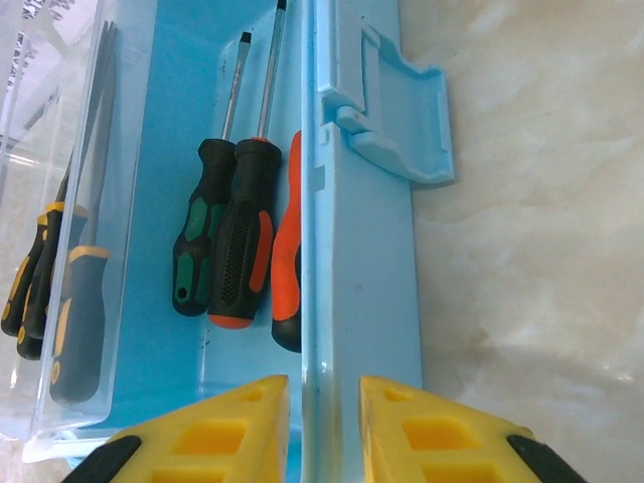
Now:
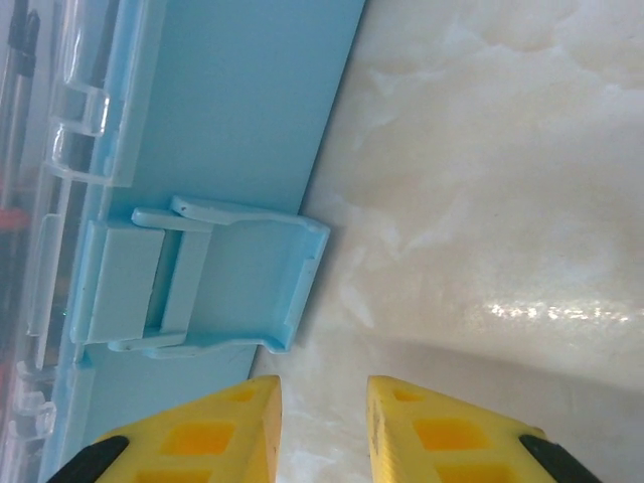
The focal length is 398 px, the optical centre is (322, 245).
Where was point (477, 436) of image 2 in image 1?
on the gripper
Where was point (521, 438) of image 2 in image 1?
on the gripper
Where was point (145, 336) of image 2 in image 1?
moved
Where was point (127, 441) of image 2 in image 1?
on the gripper
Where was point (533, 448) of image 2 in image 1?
on the gripper
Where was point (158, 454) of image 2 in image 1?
on the gripper
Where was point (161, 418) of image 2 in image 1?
on the gripper
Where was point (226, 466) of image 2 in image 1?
on the gripper
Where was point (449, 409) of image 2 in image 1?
on the gripper
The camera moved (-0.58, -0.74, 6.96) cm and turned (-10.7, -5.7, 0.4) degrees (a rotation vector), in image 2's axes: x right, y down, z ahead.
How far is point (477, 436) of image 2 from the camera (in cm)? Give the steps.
In image 1: it moves with the camera, so can't triangulate
Estimated depth ≈ 6.7 cm
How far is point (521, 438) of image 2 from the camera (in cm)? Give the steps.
In image 1: it moves with the camera, so can't triangulate
Estimated depth ≈ 6.3 cm
